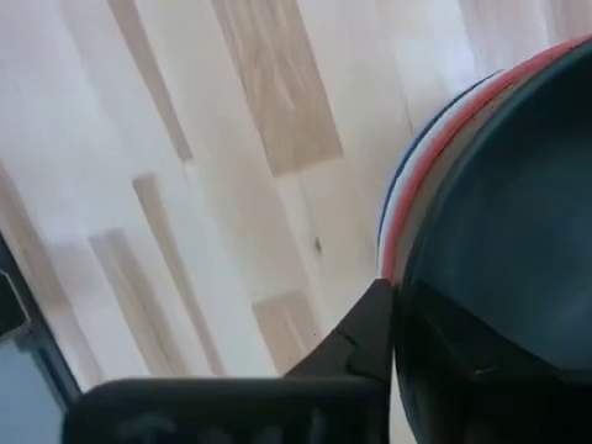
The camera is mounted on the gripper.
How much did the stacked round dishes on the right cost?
I can't tell from the photo how much the stacked dishes cost.
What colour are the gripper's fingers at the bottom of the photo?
The gripper's fingers are black.
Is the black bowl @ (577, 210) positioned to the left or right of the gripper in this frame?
Right
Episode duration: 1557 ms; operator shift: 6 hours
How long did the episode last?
The episode lasted 1557 ms.
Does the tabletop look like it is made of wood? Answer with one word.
Yes
